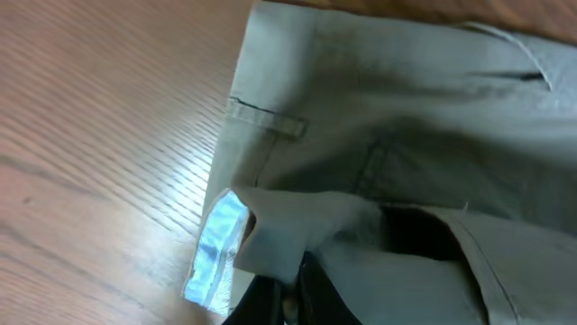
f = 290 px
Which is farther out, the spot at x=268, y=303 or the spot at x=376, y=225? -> The spot at x=376, y=225
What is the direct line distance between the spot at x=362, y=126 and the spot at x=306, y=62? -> 5.6 centimeters
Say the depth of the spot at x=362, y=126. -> 19.5 centimeters
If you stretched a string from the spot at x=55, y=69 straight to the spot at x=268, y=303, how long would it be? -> 20.8 centimeters
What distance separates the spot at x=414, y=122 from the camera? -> 19.5 centimeters
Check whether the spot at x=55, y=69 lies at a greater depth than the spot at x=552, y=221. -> No
